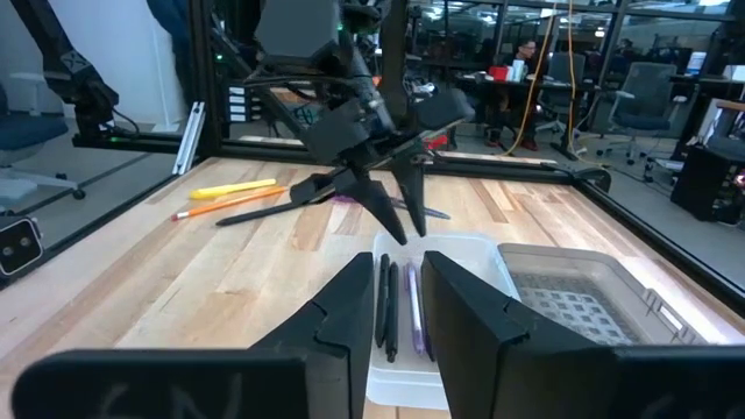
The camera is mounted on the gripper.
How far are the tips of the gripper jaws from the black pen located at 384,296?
266 millimetres in a straight line.
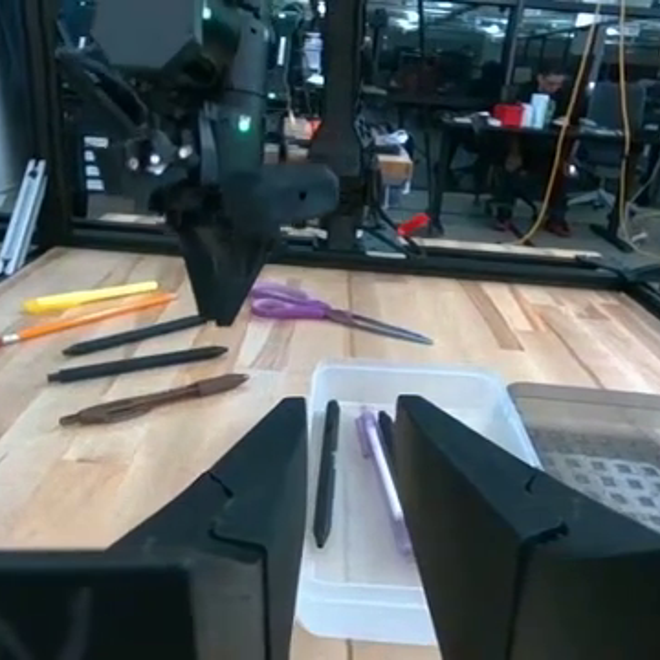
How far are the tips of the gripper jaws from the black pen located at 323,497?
239 millimetres in a straight line.
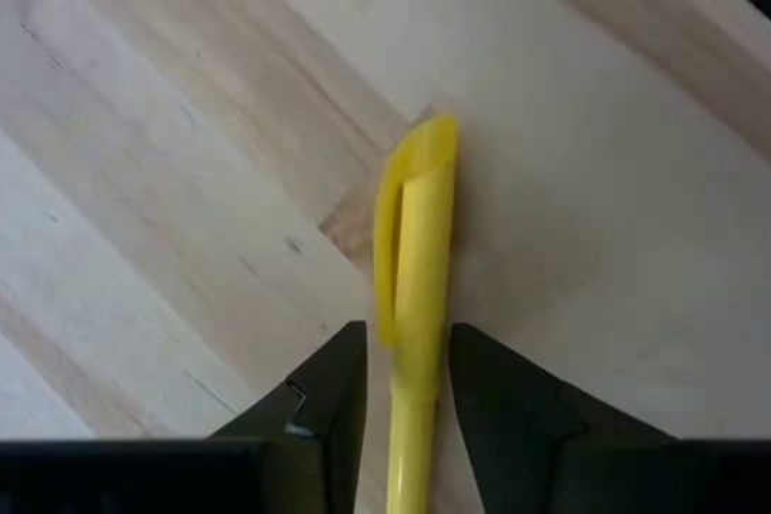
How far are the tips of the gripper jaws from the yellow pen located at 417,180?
39 millimetres in a straight line.
